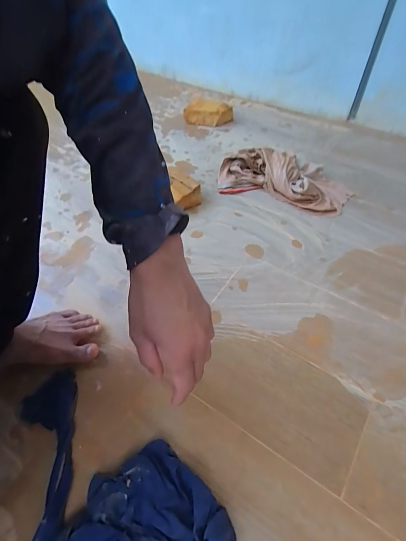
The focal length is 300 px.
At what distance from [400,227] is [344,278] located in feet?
0.71

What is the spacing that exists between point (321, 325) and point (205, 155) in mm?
599

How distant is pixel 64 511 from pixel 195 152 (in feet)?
2.81

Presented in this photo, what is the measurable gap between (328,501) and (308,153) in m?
0.81

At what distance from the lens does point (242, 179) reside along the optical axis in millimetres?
791

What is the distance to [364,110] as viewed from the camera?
0.93 m

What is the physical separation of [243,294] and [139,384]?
0.25 metres

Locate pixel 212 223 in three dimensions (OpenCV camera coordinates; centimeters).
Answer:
(2.3, -11.1, 71.3)

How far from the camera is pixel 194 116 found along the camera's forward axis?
973 millimetres

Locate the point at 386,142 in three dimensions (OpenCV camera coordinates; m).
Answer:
(0.552, -0.384, 0.905)

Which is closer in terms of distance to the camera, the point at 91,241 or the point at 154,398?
the point at 154,398

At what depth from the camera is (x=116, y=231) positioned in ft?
0.87

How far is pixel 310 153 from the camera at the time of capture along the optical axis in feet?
2.84

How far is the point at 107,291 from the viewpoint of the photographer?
605mm

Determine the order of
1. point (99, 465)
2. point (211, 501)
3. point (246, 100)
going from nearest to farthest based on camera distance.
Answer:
point (211, 501)
point (99, 465)
point (246, 100)

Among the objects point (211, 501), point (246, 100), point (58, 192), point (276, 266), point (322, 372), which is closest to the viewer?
point (211, 501)

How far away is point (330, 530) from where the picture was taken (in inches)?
14.45

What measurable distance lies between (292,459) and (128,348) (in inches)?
11.92

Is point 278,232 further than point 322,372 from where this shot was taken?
Yes

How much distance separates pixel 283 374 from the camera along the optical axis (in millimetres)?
486

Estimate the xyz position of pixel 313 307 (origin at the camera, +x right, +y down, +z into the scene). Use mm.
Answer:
(207, 69, 565)

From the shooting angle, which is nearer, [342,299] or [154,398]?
[154,398]

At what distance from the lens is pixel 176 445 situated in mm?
429
